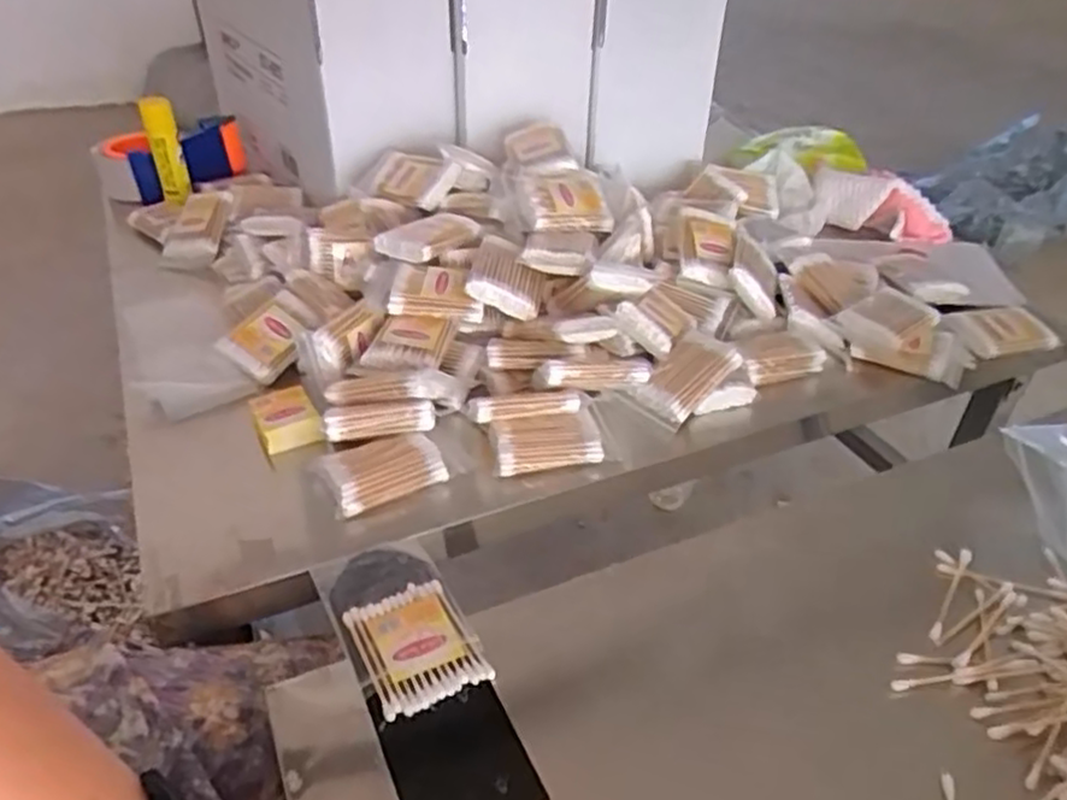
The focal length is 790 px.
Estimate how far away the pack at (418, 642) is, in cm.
40.9
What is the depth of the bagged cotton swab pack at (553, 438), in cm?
53.8
